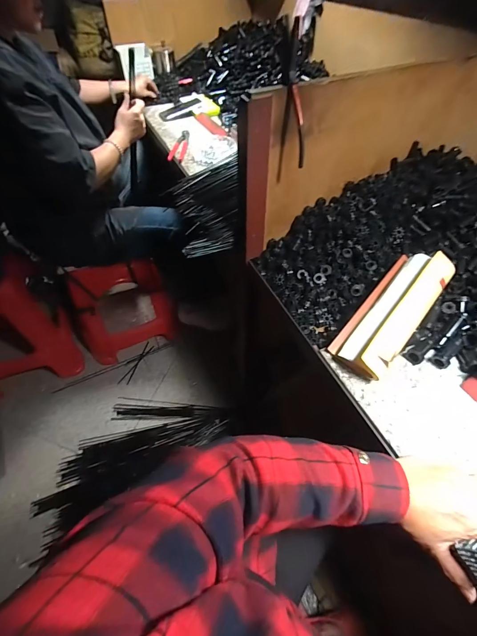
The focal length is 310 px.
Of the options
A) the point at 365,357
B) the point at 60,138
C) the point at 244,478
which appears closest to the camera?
the point at 244,478

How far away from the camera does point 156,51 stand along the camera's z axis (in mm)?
1312

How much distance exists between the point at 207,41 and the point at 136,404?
163.7cm

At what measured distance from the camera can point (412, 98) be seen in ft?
1.757

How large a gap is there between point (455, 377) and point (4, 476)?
4.820 feet

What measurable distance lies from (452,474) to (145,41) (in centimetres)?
173.5

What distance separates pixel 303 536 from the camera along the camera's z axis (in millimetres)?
516

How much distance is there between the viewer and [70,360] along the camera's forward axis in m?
1.401

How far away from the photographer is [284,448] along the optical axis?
1.034 feet

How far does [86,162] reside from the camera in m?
0.786

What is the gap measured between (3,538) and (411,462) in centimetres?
129.8

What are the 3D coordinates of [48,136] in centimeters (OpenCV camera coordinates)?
(-43.9, -42.0, 71.8)

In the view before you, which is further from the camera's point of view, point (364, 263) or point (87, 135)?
point (87, 135)

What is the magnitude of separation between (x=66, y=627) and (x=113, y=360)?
4.594 ft

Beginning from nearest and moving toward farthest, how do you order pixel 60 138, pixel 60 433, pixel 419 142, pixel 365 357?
pixel 365 357 < pixel 419 142 < pixel 60 138 < pixel 60 433

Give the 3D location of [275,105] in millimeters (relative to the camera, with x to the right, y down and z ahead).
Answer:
(52, -297, 434)

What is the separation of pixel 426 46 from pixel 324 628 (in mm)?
1423

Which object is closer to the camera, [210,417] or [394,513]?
[394,513]

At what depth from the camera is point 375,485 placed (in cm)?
32.3

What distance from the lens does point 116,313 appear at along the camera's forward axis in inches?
65.00

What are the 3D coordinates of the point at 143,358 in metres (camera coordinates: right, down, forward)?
(-0.442, 0.188, 1.453)

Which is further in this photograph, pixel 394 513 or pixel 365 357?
pixel 365 357

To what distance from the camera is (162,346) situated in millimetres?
1499
